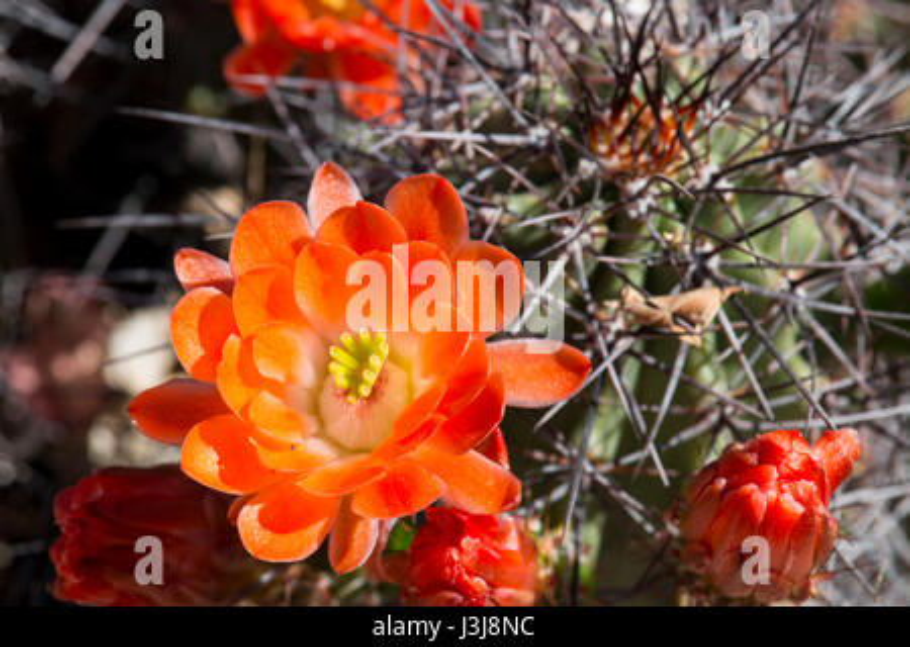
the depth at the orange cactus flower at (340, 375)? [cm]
19.6
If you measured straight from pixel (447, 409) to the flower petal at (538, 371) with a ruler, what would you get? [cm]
1.5
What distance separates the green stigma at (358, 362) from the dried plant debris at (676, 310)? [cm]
4.2
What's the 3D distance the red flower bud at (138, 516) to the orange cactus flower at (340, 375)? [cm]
3.8
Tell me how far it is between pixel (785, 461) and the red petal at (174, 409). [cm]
7.5
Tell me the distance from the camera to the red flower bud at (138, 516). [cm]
21.0
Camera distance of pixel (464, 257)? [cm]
18.8
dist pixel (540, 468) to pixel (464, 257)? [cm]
4.2
